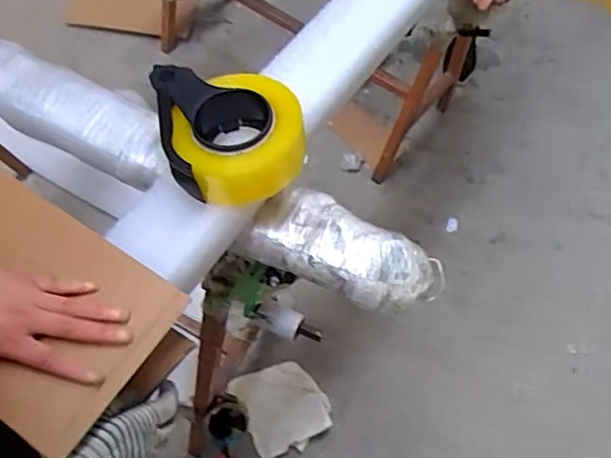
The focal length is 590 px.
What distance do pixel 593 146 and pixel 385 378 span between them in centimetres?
102.2

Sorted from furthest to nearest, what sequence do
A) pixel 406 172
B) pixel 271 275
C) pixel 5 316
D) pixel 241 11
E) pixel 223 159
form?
pixel 241 11
pixel 406 172
pixel 271 275
pixel 223 159
pixel 5 316

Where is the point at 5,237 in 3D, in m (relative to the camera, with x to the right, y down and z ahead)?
(-0.266, 0.007, 0.521)

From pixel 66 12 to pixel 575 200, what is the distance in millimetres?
1704

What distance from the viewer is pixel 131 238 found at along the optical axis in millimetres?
590

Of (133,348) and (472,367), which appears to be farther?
(472,367)

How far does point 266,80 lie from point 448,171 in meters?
1.25

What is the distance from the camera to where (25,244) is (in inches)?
20.61

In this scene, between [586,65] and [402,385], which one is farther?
[586,65]

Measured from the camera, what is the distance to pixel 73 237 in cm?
53.6

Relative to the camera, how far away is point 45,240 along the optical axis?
0.53m

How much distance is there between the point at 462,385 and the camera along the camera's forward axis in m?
1.43

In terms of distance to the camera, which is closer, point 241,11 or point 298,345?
point 298,345

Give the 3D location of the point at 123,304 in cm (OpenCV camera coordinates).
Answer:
(-15.9, 6.6, 51.5)

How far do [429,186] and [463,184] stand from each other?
101 mm

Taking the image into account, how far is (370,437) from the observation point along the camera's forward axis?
1375 millimetres

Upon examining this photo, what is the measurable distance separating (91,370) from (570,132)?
1763mm

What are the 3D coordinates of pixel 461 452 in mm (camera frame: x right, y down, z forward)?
(362, 520, 1362)

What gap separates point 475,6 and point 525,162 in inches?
28.32

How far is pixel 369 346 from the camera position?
1464 millimetres

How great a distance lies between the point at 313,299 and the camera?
1.49 m

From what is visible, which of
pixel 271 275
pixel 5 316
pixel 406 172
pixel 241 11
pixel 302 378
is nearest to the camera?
pixel 5 316

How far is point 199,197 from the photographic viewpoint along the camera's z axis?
22.86 inches
